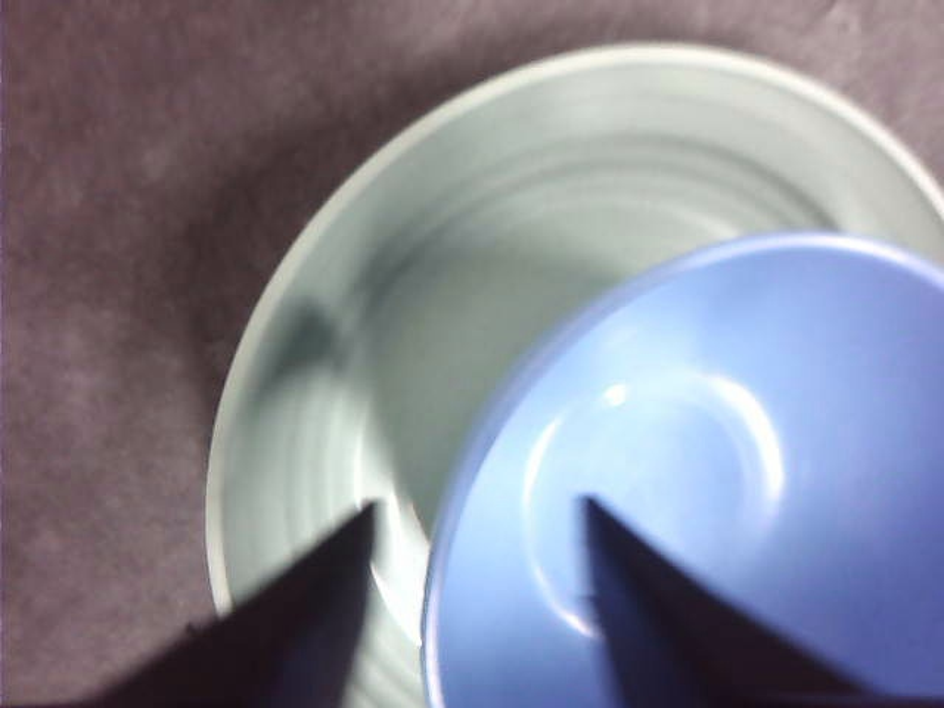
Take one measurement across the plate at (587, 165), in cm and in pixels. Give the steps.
True size ≈ 17.6 cm
Edge pixels: (213, 587), (807, 80)
Size in the image = √((807 − 213)² + (587 − 80)²) = 781 px
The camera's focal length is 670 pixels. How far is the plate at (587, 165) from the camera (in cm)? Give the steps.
Distance = focal length × true size ÷ size in the image = 670 × 17.6 ÷ 781 = 15.1 cm
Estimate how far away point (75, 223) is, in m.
0.149
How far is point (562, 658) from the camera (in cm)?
16.3
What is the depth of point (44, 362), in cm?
15.2
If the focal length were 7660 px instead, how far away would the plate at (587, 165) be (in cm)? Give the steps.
Distance = focal length × true size ÷ size in the image = 7660 × 17.6 ÷ 781 = 172.6 cm
